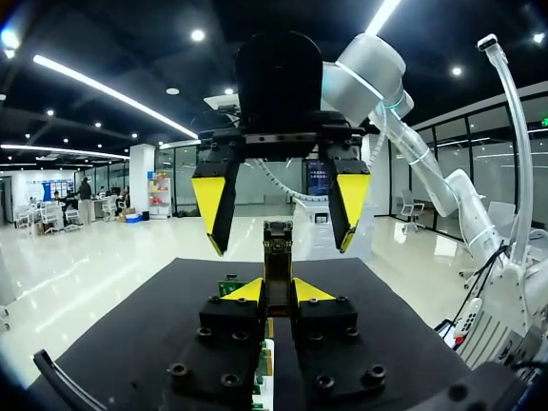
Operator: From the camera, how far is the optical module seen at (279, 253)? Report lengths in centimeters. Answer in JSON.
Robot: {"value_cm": 10.7}
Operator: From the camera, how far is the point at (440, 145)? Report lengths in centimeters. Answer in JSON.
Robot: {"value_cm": 305.7}
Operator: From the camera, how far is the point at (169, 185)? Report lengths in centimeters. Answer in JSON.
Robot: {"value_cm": 547.1}
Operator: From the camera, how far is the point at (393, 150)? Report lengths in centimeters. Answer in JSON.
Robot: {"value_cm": 484.7}
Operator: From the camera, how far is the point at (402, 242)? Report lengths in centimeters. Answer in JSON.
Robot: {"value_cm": 313.2}
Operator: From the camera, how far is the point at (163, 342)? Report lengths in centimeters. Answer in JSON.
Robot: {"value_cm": 25.9}
